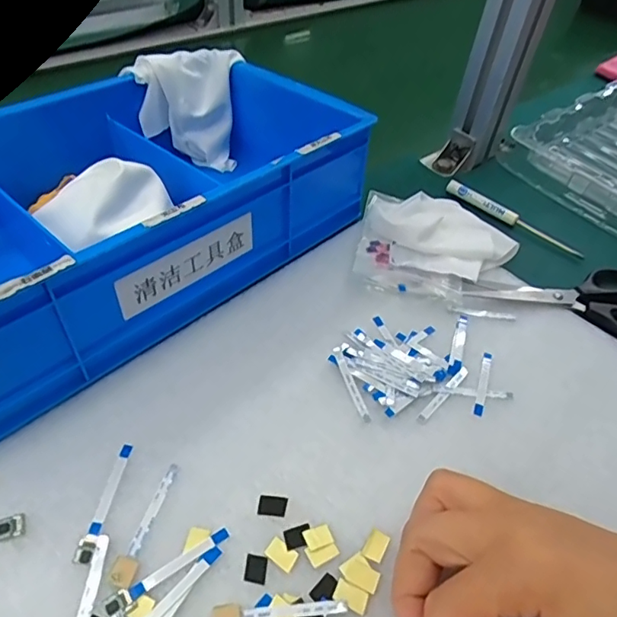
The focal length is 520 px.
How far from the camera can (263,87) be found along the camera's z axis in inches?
17.48

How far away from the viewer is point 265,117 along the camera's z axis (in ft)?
1.504

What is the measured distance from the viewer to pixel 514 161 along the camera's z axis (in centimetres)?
51.2

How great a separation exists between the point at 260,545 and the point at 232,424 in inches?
2.73

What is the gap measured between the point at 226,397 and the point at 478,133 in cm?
37.0

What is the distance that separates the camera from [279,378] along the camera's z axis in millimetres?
318

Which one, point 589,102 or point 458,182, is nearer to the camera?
point 458,182

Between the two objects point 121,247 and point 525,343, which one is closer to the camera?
point 121,247

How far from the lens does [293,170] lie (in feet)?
1.123

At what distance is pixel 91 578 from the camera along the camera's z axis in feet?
0.766

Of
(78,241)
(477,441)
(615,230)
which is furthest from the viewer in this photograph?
(615,230)

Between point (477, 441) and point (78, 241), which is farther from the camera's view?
point (78, 241)

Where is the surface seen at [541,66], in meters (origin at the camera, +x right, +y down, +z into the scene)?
(0.307, -0.318, 0.676)

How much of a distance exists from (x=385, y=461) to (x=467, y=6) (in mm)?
752

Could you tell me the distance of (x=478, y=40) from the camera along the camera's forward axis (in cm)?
48.5

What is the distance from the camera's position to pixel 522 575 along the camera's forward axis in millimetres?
190

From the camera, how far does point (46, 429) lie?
0.927 ft

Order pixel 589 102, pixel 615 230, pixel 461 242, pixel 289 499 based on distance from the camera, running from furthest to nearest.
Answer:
pixel 589 102
pixel 615 230
pixel 461 242
pixel 289 499

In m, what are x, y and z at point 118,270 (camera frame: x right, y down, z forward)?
(-0.103, -0.021, 0.278)

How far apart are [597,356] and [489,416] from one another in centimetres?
10.3

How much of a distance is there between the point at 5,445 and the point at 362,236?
27.8 cm

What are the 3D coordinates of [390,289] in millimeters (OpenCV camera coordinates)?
(59, -13, 372)

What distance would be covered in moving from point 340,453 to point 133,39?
2.183 feet
